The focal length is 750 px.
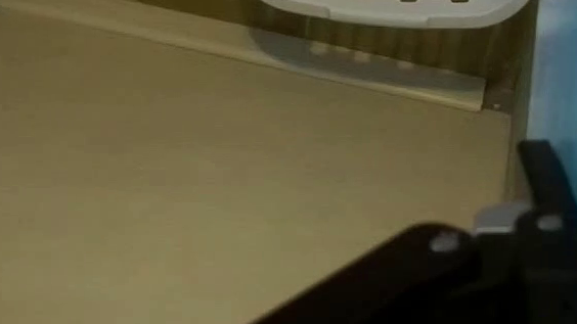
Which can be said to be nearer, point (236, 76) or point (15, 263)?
point (15, 263)

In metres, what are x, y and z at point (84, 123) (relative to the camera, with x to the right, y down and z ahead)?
(-0.278, -0.057, 1.105)

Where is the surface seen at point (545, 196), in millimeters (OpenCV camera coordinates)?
(48, 7, 136)

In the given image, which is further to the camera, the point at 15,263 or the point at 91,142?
the point at 91,142

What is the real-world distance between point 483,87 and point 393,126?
0.20 meters

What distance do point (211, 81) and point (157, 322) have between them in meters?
0.43

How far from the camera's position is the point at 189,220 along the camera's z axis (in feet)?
3.27

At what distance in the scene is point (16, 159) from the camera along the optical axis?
1047mm

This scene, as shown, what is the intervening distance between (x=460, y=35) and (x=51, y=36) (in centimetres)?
64.2

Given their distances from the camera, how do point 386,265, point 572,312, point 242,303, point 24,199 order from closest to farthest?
point 572,312 < point 386,265 < point 242,303 < point 24,199

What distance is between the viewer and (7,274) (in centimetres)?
92.6

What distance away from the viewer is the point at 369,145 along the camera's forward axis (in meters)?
1.12

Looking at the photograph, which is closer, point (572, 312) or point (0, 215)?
point (572, 312)

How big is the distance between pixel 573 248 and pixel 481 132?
1078mm

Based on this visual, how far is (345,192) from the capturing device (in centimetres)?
104.6

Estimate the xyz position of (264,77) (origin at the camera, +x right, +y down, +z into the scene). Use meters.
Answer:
(-0.036, -0.136, 1.210)

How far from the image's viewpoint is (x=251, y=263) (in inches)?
37.49

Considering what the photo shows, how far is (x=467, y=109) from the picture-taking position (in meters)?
1.20

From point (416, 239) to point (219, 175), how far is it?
0.94 metres

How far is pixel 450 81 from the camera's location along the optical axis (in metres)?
1.24

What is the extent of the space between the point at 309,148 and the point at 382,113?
0.15 metres

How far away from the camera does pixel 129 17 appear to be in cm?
127.1

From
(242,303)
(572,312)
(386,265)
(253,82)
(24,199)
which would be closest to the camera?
(572,312)
